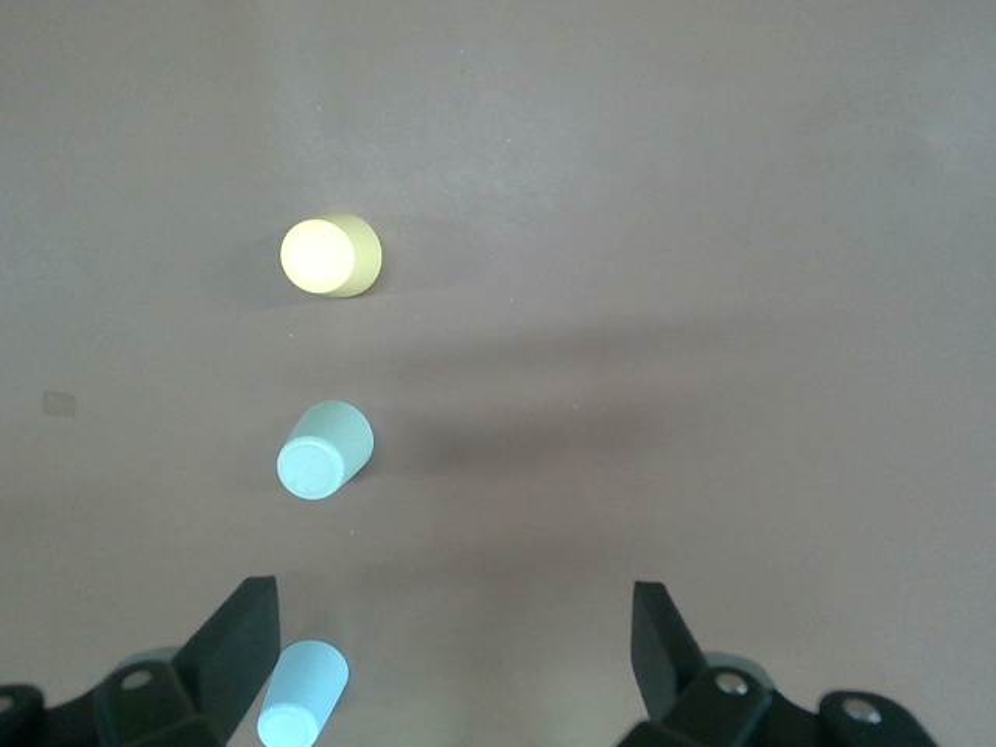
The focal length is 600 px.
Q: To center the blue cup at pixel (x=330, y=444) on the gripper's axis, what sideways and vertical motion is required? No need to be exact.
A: left by 13cm / down by 4cm
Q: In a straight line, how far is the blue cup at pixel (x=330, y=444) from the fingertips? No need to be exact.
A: ~36cm
